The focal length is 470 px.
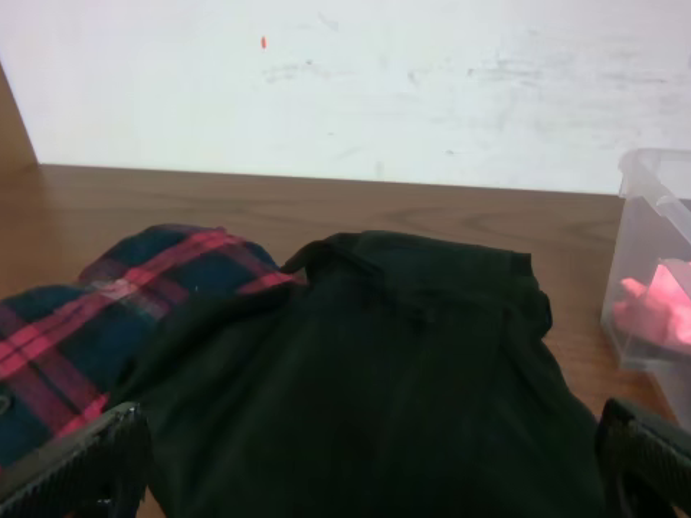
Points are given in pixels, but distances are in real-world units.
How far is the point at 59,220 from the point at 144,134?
0.166m

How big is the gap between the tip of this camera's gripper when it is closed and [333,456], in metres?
0.149

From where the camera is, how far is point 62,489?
76 mm

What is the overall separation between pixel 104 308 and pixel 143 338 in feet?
0.126

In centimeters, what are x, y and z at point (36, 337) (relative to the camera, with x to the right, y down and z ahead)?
(-18.3, 4.7, 28.2)

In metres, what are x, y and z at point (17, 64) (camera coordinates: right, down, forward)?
(-0.414, -0.247, 0.604)

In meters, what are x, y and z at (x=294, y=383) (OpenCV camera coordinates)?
(-0.028, 0.070, 0.262)

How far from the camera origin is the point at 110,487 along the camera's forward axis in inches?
3.49

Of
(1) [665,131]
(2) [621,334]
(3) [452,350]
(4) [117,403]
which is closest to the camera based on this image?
(4) [117,403]

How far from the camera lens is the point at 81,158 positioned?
26.03 inches

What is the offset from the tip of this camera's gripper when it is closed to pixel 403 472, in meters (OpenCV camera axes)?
(0.025, 0.069, 0.129)

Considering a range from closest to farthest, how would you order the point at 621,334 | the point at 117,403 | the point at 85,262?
the point at 117,403
the point at 621,334
the point at 85,262

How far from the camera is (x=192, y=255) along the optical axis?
35.5 centimetres

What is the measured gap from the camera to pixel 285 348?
0.918ft

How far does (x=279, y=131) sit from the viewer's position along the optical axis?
23.43 inches

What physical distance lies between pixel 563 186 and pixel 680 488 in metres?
0.574

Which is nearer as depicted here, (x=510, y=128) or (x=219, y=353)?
(x=219, y=353)

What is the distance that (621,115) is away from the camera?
0.520 m

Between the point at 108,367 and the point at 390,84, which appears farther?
the point at 390,84

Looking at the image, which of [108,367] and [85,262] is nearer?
[108,367]

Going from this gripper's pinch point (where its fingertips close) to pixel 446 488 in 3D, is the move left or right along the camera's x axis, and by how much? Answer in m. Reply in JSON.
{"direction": "right", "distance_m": 0.045}

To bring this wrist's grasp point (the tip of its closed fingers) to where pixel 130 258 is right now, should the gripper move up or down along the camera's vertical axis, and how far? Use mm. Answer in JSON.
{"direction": "up", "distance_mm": 34}

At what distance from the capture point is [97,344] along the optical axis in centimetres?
28.0

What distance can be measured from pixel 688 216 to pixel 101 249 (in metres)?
0.491

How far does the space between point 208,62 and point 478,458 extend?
1.724ft

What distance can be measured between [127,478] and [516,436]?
0.202 metres

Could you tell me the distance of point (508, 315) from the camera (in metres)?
0.319
